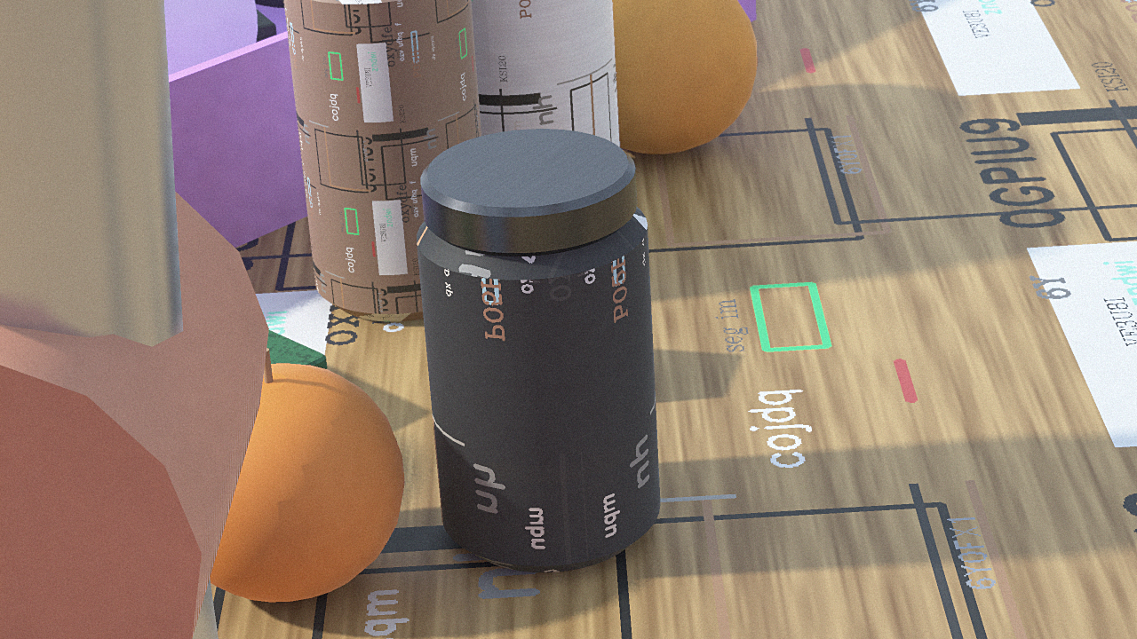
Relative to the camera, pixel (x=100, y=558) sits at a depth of 0.524 m.
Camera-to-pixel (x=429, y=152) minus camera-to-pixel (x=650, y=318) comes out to 0.139 m.
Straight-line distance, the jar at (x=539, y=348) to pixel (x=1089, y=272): 0.284 m.
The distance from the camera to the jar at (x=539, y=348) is 0.707 m.
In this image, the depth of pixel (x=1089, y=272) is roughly 0.910 m.
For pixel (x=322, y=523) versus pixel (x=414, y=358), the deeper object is pixel (x=414, y=358).
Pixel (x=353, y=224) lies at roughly 0.885 m from the camera.
